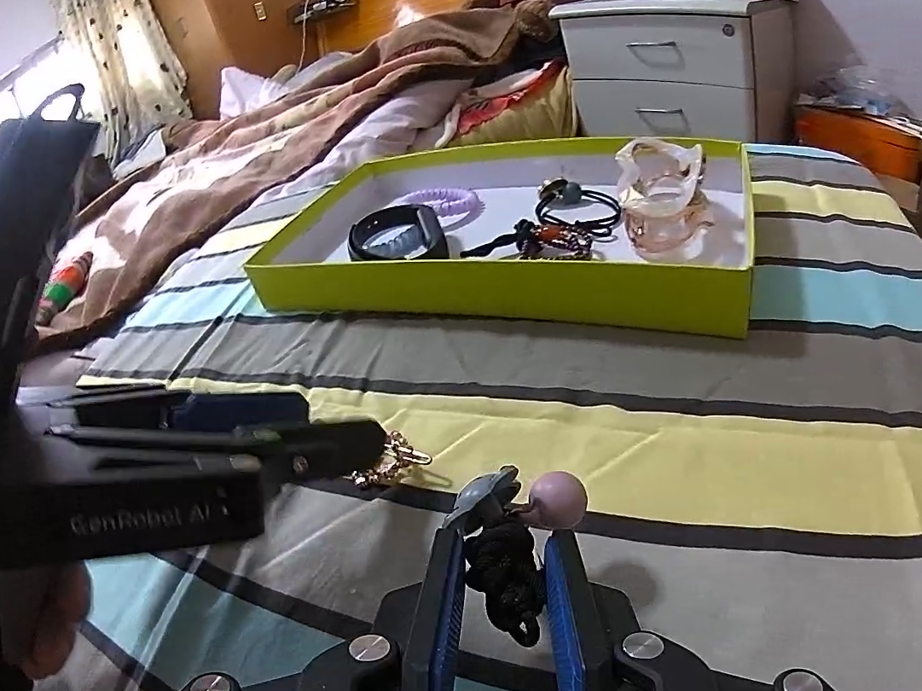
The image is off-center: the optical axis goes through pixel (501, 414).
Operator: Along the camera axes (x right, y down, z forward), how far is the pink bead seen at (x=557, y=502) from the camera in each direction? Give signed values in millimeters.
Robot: (14, 21, 125)
